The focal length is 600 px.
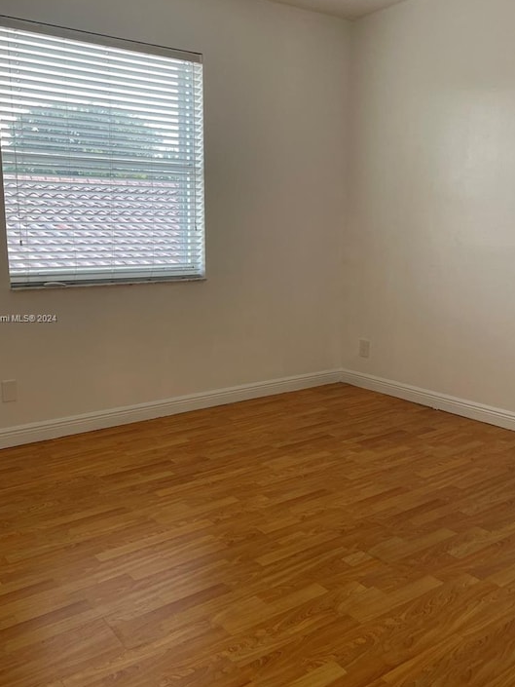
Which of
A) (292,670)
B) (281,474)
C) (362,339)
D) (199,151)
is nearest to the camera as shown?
(292,670)

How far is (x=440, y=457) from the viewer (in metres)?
3.27

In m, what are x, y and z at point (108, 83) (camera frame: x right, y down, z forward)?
(-0.86, -1.50, 3.38)

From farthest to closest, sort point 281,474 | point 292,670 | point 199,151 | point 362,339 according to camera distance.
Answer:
point 362,339, point 199,151, point 281,474, point 292,670

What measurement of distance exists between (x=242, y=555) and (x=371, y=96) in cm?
343

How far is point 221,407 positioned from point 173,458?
940 millimetres

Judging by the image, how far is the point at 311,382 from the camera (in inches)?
184

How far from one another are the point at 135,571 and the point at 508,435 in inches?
95.5

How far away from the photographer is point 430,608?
1.99 meters

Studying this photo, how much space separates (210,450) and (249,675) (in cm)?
169

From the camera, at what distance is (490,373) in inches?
150

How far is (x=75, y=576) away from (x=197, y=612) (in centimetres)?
49

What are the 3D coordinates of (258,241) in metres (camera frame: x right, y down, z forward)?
(0.01, -0.72, 4.17)

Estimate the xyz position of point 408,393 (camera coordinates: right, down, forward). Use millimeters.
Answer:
(1076, 352, 4314)

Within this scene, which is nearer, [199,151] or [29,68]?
[29,68]

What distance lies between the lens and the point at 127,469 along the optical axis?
3073 mm

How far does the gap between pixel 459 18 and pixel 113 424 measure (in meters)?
3.31

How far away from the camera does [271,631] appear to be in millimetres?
1869

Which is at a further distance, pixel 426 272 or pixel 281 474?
pixel 426 272

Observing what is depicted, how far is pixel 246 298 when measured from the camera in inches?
165

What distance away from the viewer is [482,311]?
379 cm

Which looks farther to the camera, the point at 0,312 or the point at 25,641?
the point at 0,312

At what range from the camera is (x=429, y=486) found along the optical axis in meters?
2.90
